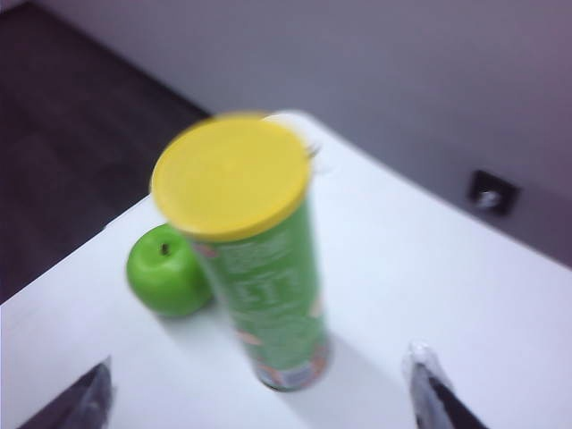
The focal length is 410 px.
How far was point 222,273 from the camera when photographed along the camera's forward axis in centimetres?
18.8

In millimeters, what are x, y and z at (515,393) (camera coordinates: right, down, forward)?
(161, 130, 293)

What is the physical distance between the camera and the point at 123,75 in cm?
203.6

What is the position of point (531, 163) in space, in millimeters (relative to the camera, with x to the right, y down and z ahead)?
(413, -86, 703)

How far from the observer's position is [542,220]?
0.76 metres

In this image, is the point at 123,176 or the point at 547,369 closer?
the point at 547,369

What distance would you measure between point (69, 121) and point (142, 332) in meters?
1.79

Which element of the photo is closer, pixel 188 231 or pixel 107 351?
pixel 188 231

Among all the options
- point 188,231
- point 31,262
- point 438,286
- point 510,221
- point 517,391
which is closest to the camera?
point 188,231

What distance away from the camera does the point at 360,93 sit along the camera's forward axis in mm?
907

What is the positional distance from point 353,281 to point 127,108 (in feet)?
5.73

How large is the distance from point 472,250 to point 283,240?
263 mm

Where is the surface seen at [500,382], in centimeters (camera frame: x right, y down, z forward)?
(15.3, 12.4, 29.9)

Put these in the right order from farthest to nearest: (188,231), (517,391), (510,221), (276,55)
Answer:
(276,55) → (510,221) → (517,391) → (188,231)

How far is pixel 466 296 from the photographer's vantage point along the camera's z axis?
346mm

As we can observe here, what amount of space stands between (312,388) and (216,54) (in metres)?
1.19

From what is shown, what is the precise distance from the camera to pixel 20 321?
15.41 inches

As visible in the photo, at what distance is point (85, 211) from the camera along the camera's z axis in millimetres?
1446

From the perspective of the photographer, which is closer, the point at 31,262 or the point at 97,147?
the point at 31,262

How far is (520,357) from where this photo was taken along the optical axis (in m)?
0.31

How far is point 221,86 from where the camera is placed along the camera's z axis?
1404mm

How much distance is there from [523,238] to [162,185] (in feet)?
2.71

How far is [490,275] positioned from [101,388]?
0.34 meters
